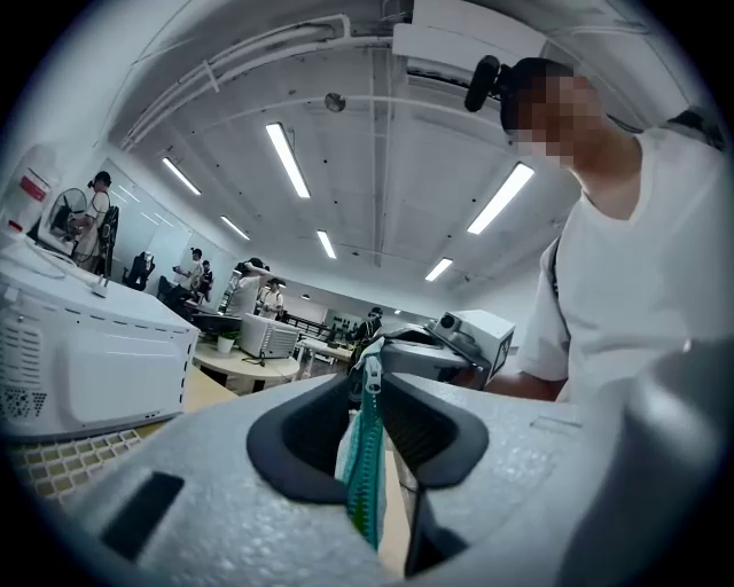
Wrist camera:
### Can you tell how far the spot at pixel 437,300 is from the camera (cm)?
521.3 cm.

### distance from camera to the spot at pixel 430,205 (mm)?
2777 mm.

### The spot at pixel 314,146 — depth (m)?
2.316 m.

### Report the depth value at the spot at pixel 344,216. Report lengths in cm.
392.9 cm.

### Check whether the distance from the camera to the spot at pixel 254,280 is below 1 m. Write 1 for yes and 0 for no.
0

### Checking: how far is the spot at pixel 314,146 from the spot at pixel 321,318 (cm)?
446.7 cm.

